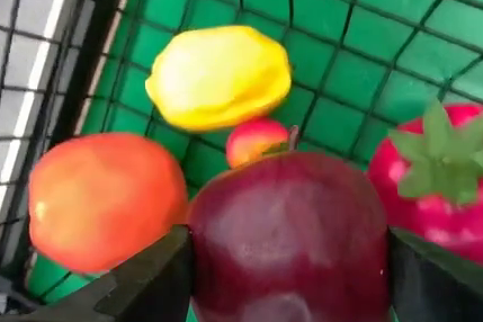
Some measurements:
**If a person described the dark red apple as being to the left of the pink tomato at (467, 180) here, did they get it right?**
yes

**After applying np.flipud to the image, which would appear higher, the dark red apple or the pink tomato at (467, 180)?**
the dark red apple

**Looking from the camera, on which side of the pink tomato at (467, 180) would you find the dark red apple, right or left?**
left

